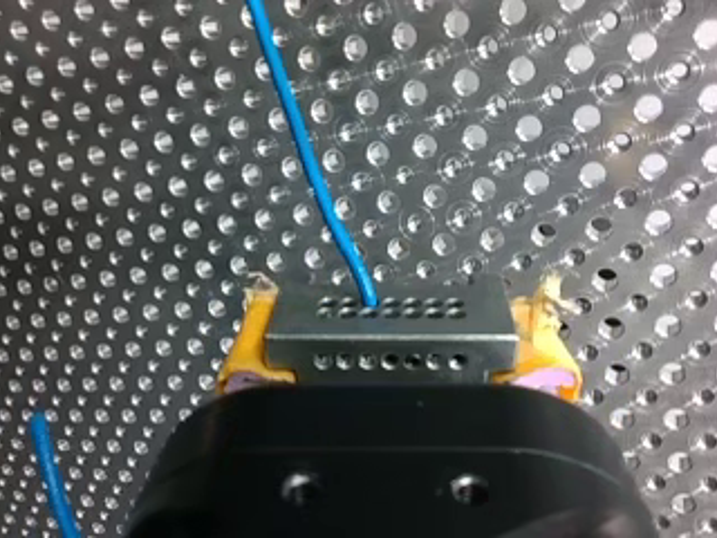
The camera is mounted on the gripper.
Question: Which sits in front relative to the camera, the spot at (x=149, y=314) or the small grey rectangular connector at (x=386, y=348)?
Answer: The small grey rectangular connector at (x=386, y=348).

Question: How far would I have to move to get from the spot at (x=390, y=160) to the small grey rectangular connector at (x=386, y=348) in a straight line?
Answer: 163 millimetres.

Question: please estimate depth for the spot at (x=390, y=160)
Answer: 267 millimetres.

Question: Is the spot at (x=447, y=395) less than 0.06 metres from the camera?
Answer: No.

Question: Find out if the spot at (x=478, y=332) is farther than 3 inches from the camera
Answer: Yes.

